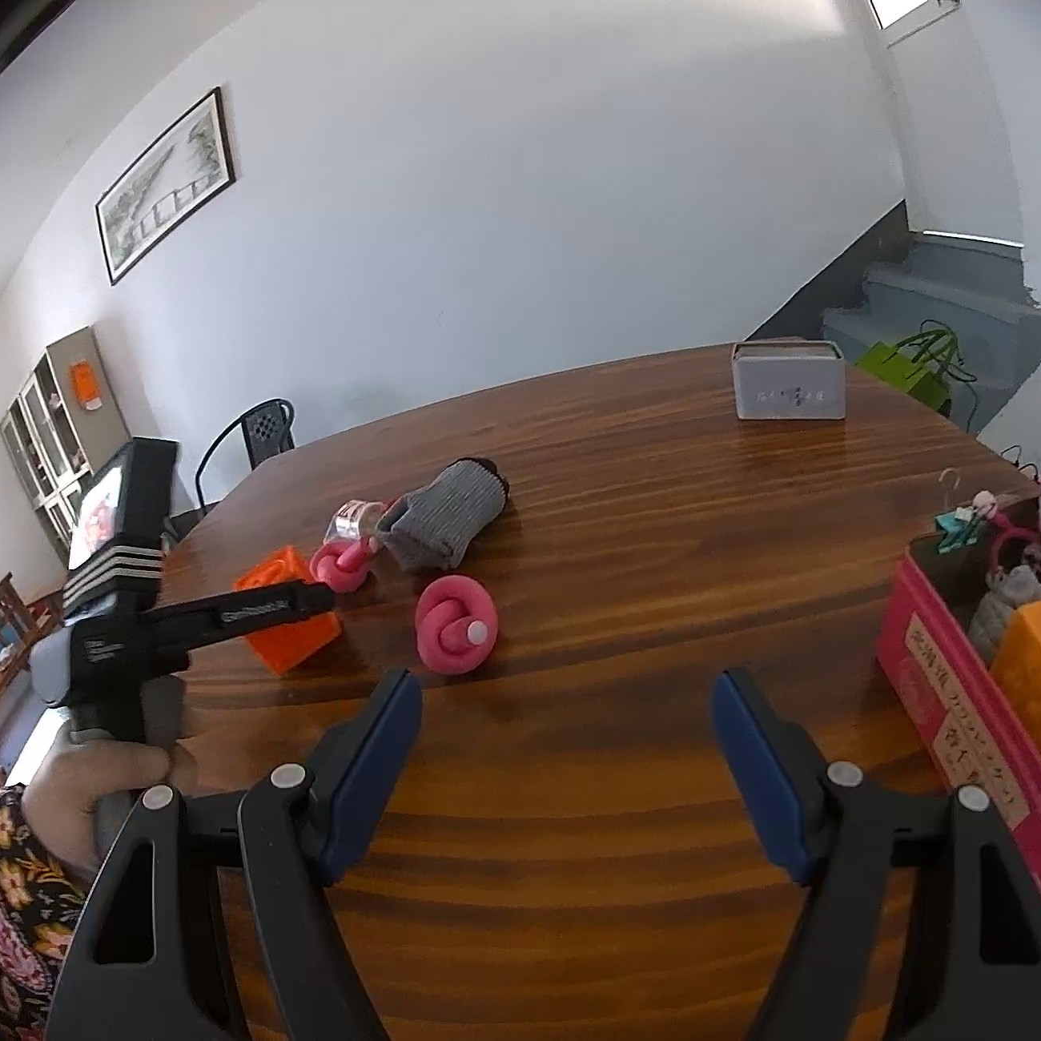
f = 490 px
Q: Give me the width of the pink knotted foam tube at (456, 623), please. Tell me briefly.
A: 4.3 cm or so.
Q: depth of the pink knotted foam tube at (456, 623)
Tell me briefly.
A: The pink knotted foam tube at (456, 623) sits about 24.7 cm away.
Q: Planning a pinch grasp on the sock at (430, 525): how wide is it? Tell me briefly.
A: Approximately 5.0 cm.
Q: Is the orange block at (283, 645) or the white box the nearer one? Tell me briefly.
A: Closer: the orange block
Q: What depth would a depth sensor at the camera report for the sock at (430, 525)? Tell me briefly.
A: The camera is 30.9 cm from the sock at (430, 525).
